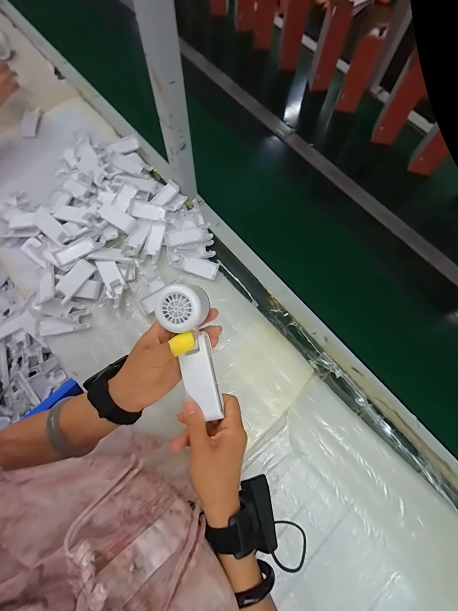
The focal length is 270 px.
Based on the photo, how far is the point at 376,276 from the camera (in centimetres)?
81.5

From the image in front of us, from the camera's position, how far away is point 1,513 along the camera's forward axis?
0.622 feet

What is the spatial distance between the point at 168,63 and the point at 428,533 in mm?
857

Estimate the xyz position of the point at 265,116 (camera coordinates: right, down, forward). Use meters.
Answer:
(0.108, -0.556, 0.799)

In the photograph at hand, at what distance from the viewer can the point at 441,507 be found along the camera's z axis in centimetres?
46.3

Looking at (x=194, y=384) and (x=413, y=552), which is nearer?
(x=194, y=384)

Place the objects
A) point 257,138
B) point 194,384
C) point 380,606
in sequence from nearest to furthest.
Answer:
point 194,384, point 380,606, point 257,138

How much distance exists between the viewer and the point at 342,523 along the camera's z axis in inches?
17.95

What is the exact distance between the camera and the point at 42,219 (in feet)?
1.94

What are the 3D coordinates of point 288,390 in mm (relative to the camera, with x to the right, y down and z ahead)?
(113, 162, 517)

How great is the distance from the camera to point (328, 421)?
508mm

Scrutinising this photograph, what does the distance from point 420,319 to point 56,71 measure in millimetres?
1250

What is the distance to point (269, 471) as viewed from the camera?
1.570 ft

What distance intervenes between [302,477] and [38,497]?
0.41 m

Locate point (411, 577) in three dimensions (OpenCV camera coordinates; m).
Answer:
(0.288, 0.429, 0.430)

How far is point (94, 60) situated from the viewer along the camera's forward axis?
1.17m

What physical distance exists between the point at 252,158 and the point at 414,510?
2.762 ft

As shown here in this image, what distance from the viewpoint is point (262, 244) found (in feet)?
2.73

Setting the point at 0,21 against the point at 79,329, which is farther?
the point at 0,21

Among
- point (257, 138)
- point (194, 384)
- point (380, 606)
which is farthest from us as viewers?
point (257, 138)

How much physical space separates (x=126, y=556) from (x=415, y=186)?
1.01m

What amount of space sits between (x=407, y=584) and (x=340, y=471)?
17.5 centimetres

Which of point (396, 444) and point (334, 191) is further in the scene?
point (334, 191)
